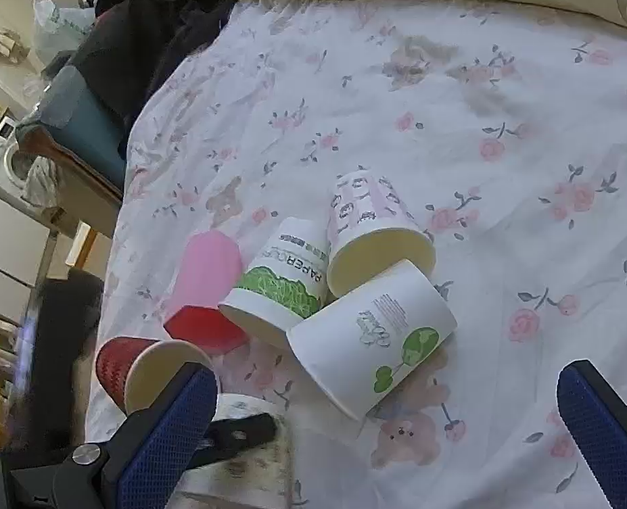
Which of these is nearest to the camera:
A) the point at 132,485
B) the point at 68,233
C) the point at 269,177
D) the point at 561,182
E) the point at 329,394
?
the point at 132,485

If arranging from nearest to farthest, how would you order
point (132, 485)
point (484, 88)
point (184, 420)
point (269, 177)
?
point (132, 485)
point (184, 420)
point (484, 88)
point (269, 177)

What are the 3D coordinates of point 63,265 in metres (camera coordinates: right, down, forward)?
(-1.523, 0.073, 2.184)

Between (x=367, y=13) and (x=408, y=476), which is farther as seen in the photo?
(x=367, y=13)

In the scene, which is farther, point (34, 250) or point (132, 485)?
point (34, 250)

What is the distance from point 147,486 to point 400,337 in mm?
162

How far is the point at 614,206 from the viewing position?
0.683 feet

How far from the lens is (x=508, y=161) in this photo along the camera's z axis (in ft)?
0.906

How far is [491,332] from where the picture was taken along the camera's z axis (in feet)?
0.758

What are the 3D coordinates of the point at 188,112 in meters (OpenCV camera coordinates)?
(-0.208, -0.224, 0.624)

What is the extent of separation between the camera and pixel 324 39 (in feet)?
1.718

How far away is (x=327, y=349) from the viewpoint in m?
0.216

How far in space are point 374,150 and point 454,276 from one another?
156 millimetres

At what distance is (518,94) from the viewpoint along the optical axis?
0.952ft

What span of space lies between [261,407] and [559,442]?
18.3 cm

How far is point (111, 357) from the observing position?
12.92 inches

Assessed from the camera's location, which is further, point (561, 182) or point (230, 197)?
point (230, 197)

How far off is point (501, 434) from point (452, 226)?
0.150 m

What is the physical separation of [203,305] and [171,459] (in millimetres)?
225

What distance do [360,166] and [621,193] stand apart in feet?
0.734

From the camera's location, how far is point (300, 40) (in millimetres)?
559

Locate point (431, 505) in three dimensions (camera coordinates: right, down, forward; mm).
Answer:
(58, 138, 190)

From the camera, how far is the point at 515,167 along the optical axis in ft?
0.888
